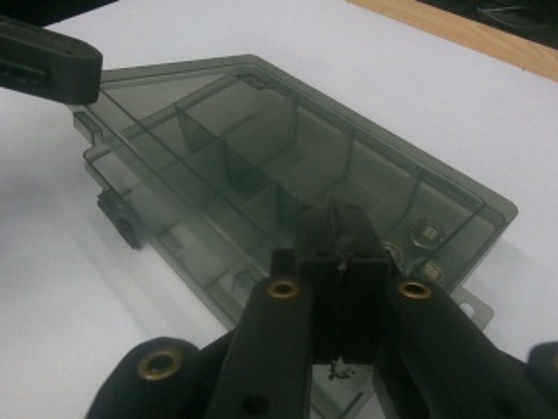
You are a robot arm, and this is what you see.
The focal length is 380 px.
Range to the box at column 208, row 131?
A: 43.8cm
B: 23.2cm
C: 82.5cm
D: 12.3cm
B: 23.2cm
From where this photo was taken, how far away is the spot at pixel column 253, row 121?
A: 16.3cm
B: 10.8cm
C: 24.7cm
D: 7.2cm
C: 24.7cm
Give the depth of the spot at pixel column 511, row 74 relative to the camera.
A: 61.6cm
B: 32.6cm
B: 32.6cm
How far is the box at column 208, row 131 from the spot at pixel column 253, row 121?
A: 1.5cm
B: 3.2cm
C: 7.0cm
B: 3.2cm
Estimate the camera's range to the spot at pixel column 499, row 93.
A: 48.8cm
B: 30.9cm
B: 30.9cm
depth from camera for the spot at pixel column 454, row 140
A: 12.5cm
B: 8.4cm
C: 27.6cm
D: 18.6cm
C: 27.6cm
